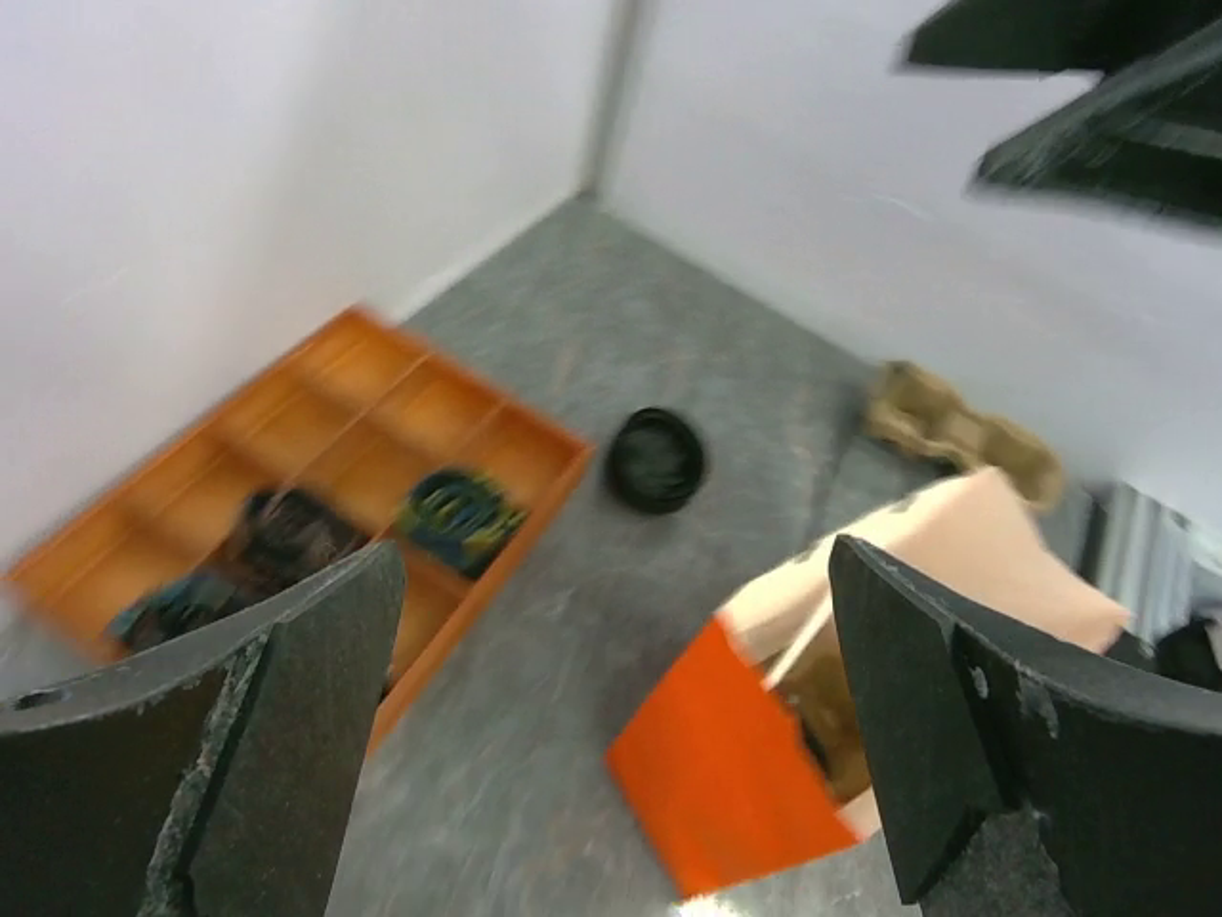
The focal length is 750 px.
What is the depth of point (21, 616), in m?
0.517
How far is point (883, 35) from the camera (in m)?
0.692
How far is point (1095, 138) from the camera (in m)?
0.205
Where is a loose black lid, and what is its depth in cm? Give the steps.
Position in the image: (657, 461)
Opposite edges: (629, 507), (682, 418)
Size in pixels = √((682 − 629)² + (507 − 418)²) = 104 px
Actual size ≈ 9.5 cm
Depth = focal length × actual size ÷ size in pixels = 750 × 9.5 ÷ 104 = 68.5 cm
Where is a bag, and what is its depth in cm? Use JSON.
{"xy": [734, 765], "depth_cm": 37.7}
